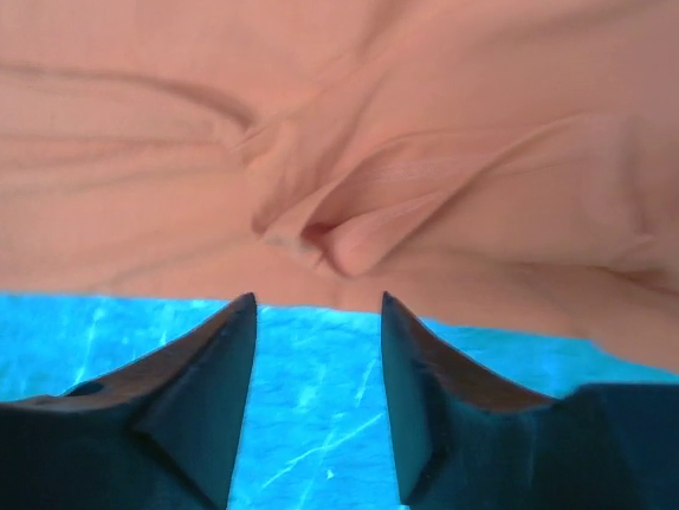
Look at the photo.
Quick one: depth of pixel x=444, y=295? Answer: 22.3cm
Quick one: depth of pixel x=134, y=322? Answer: 26.7cm
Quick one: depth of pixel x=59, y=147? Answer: 24.5cm
